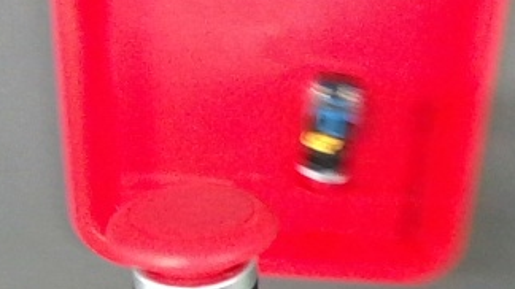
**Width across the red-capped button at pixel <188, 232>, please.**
4 centimeters

